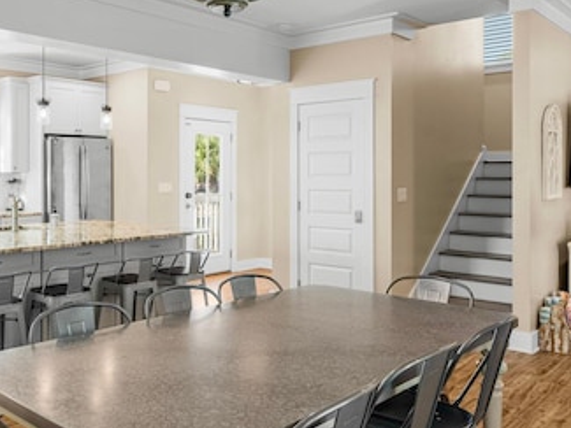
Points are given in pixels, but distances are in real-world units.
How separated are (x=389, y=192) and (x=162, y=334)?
3.64 m

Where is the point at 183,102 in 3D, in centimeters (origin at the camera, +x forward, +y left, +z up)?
(750, 125, 136)

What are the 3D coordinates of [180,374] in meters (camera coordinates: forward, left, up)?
(1.90, 0.32, -0.49)

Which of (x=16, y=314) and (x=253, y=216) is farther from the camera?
(x=253, y=216)

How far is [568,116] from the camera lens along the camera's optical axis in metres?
6.01

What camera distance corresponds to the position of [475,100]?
7.28 m

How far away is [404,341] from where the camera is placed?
2.42 m

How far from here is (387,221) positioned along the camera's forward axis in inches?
224

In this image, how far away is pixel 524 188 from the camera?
5.17 m

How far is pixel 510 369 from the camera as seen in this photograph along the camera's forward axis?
4.75 meters

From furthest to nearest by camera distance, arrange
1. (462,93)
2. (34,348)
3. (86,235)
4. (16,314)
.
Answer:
(462,93) → (86,235) → (16,314) → (34,348)

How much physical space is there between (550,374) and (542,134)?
1.82m

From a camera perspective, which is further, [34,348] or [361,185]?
[361,185]

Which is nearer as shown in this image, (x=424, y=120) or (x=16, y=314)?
(x=16, y=314)

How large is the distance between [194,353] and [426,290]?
5.87 feet

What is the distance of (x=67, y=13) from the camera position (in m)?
4.01

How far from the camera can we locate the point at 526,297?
5219mm

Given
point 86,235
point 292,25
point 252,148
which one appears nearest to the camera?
point 86,235

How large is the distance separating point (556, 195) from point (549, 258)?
0.52m

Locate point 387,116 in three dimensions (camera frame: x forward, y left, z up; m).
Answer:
(5.64, -0.86, 0.85)

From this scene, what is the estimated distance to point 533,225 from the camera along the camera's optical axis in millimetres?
5183

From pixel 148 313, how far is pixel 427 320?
119 centimetres

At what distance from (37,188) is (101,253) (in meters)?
3.01
